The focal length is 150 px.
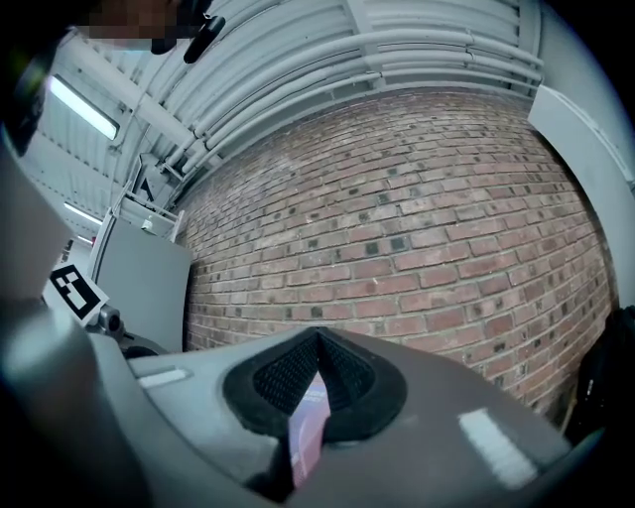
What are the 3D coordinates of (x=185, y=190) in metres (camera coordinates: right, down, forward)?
(-1.815, -0.875, 1.576)

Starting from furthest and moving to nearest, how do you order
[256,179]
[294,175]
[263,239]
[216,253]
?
[256,179]
[216,253]
[294,175]
[263,239]

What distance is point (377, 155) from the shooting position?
0.547 m

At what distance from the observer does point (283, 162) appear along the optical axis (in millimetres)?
786

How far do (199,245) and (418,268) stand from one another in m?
1.225

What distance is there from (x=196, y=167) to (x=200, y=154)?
0.612 feet

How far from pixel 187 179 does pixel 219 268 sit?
1457 millimetres

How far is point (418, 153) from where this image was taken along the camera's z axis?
0.475 meters

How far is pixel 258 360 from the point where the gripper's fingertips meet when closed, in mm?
51

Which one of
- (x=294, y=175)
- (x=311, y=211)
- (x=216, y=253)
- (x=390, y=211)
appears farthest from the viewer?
(x=216, y=253)

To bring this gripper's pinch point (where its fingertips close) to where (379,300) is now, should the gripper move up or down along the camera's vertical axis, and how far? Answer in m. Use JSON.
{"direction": "down", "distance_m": 0.075}

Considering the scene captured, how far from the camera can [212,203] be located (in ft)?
3.305

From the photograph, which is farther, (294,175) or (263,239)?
(294,175)

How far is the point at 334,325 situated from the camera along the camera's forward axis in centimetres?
41.7

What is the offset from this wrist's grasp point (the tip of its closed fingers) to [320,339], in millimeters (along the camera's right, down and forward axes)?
(10, 7, -10)

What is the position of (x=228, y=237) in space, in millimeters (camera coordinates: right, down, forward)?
(-490, -94, 760)

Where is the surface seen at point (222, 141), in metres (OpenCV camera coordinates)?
(-0.809, -0.973, 0.980)

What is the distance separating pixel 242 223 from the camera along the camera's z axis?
0.743 m

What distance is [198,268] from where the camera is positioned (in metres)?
0.816

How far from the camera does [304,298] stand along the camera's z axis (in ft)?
1.576

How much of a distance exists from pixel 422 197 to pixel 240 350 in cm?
58.4

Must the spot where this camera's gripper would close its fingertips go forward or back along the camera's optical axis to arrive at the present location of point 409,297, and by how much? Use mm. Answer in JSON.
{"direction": "forward", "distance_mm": 256}

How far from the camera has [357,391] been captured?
2.44 inches

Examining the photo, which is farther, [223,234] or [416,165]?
[223,234]

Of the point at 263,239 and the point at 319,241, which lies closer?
the point at 319,241

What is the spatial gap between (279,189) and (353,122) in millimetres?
588

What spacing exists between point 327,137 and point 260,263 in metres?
0.763
